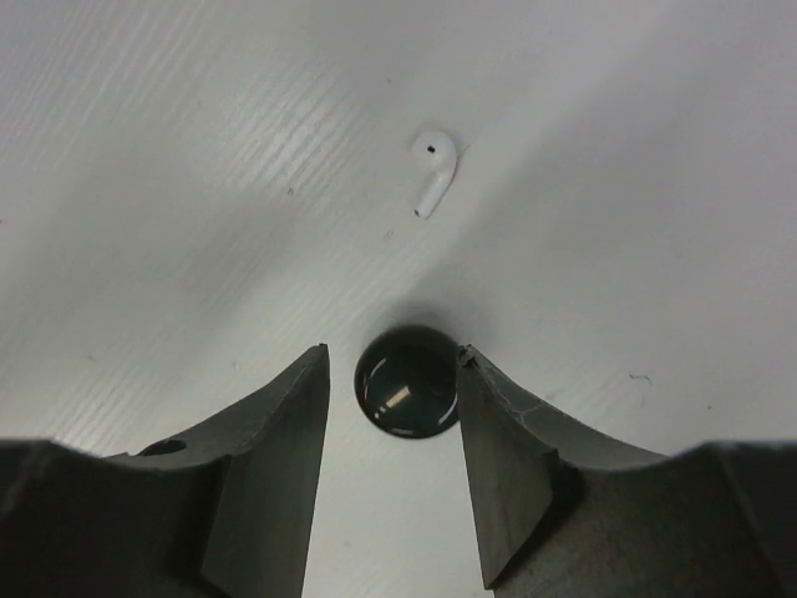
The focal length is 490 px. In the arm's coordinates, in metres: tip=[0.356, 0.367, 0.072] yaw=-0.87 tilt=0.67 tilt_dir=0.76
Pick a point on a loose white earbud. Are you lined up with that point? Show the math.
Loose white earbud: pixel (432, 170)
Going straight down, the gripper lands at: (399, 310)
Error right in the picture ≈ 0.013 m
Error up in the picture ≈ 0.057 m
Picture right, in the arm's axes = (cos(yaw), sin(yaw)) = (cos(-0.87), sin(-0.87)) = (0.645, -0.764)
Picture up, in the arm's axes = (-sin(yaw), cos(yaw)) = (0.764, 0.645)
Move = error right · picture right + error up · picture up = 0.013 · (0.645, -0.764) + 0.057 · (0.764, 0.645) = (0.052, 0.027) m
Goal = tip + move = (0.356, 0.367) + (0.052, 0.027) = (0.408, 0.394) m
Distance to move = √(0.052² + 0.027²) = 0.059 m
Lined up (within 0.02 m)? 0.059 ≥ 0.02, so no
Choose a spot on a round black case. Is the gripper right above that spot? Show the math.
Round black case: pixel (407, 383)
Going straight down, the gripper lands at: (399, 310)
Error right in the picture ≈ 0.004 m
Error up in the picture ≈ -0.026 m
Picture right, in the arm's axes = (cos(yaw), sin(yaw)) = (cos(-0.87), sin(-0.87)) = (0.645, -0.764)
Picture up, in the arm's axes = (-sin(yaw), cos(yaw)) = (0.764, 0.645)
Move = error right · picture right + error up · picture up = 0.004 · (0.645, -0.764) + (-0.026) · (0.764, 0.645) = (-0.017, -0.020) m
Goal = tip + move = (0.356, 0.367) + (-0.017, -0.020) = (0.339, 0.347) m
Distance to move = √((-0.017)² + (-0.020)²) = 0.026 m
Lined up (within 0.02 m)? 0.026 ≥ 0.02, so no
